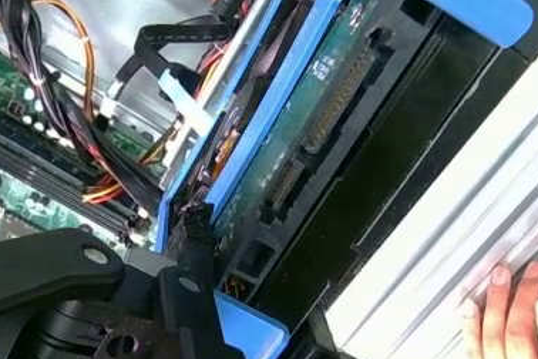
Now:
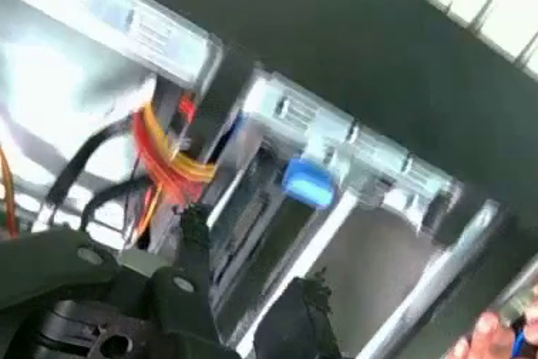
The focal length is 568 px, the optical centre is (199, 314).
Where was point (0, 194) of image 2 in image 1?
[83, 90]
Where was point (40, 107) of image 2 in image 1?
[125, 15]
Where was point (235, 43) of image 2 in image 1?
out of view
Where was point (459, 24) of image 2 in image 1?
out of view
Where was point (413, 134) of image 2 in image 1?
out of view
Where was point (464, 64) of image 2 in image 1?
out of view
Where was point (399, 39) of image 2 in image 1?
out of view
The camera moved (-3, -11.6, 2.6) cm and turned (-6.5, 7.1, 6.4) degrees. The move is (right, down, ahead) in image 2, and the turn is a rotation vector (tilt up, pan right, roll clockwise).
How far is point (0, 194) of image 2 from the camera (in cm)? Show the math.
Same point in image 1: (83, 90)
Lens distortion: small
Without the rotation = (83, 90) rotated by (6.5, -7.1, -6.4) degrees = (-32, 22)
Disparity in y = 22 - 194 = -172 px
Pixels from centre = 22 - 314 = -292 px
Depth = (focal length * move down - pixels from centre * move ahead) / disparity = (568 * (-11.6) - (-292) * 2.6) / (-172) = (-6588.8 - (-759.2)) / (-172) = -5829.6 / (-172) = 33.9 cm
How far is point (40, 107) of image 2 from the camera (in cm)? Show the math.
Same point in image 1: (125, 15)
Lens distortion: small
Without the rotation = (125, 15) rotated by (6.5, -7.1, -6.4) degrees = (3, -68)
Disparity in y = -68 - 107 = -175 px
Pixels from centre = -68 - 314 = -382 px
Depth = (focal length * move down - pixels from centre * move ahead) / disparity = (568 * (-11.6) - (-382) * 2.6) / (-175) = (-6588.8 - (-993.2)) / (-175) = -5595.6 / (-175) = 32.0 cm
